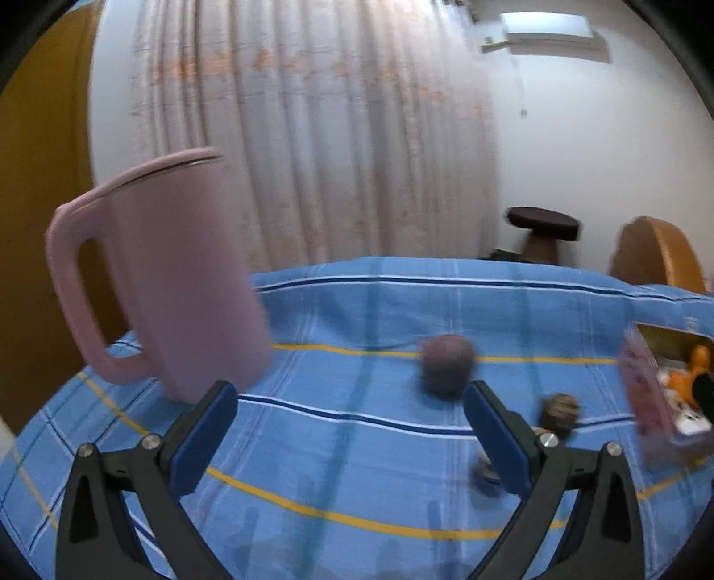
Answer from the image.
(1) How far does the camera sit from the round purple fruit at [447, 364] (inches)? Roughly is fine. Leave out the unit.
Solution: 7
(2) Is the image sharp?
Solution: No, somewhat blurry
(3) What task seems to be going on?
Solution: Picking up small objects from a table
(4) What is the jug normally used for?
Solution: It is used for holding and pouring liquids.
